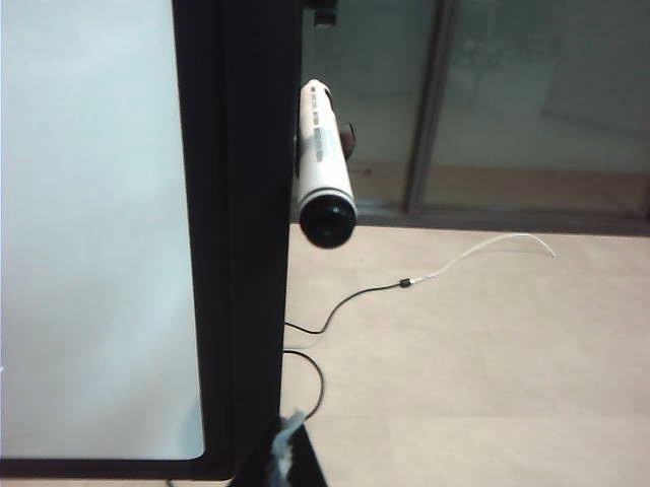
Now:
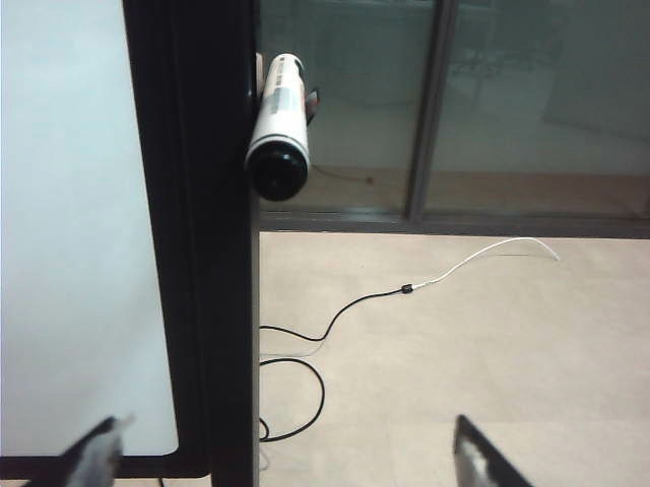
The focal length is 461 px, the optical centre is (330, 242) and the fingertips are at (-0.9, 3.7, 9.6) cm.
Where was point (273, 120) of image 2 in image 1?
[321, 169]
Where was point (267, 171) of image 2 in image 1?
[320, 223]
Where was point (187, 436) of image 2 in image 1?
[214, 441]
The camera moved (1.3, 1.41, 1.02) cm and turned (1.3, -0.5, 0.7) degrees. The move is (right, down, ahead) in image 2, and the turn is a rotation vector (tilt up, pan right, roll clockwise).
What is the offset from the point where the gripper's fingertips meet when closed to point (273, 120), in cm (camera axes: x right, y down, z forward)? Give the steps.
Match in image 1: (321, 169)
Lens distortion: small
With the camera's turn undone = (321, 169) rotated by (-1.3, 0.5, -0.7) degrees = (324, 180)
Parallax in y = 180 - 120 = 60 px
Pixels from centre = 180 - 242 = -62 px
Depth = (focal length × move down - pixels from centre × move ahead) / parallax = (461 × 1.41 - (-62) × 1.02) / 60 = (650.01 - (-63.24)) / 60 = 713.25 / 60 = 11.9 cm
Right of the camera = (x - centre x) × depth / focal length = (273 - 330) × 11.9 / 461 = -1.5 cm
Down from the camera = (y - centre y) × depth / focal length = (120 - 242) × 11.9 / 461 = -3.1 cm
Offset = (right, down, depth) - fingertips = (-1.5, -3.1, 11.9) - (-0.9, 3.7, 9.6) = (-0.6, -6.8, 2.3) cm
Between the fingers? no
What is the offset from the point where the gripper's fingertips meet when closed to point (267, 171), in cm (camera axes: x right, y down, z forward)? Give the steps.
Match in image 1: (320, 223)
Lens distortion: small
With the camera's turn undone = (320, 223) rotated by (-1.3, 0.5, -0.7) degrees = (324, 234)
Parallax in y = 234 - 171 = 63 px
Pixels from centre = 234 - 242 = -8 px
Depth = (focal length × move down - pixels from centre × move ahead) / parallax = (461 × 1.41 - (-8) × 1.02) / 63 = (650.01 - (-8.16)) / 63 = 658.17 / 63 = 10.4 cm
Right of the camera = (x - centre x) × depth / focal length = (267 - 330) × 10.4 / 461 = -1.4 cm
Down from the camera = (y - centre y) × depth / focal length = (171 - 242) × 10.4 / 461 = -1.6 cm
Offset = (right, down, depth) - fingertips = (-1.4, -1.6, 10.4) - (-0.9, 3.7, 9.6) = (-0.5, -5.3, 0.8) cm
Between the fingers? no
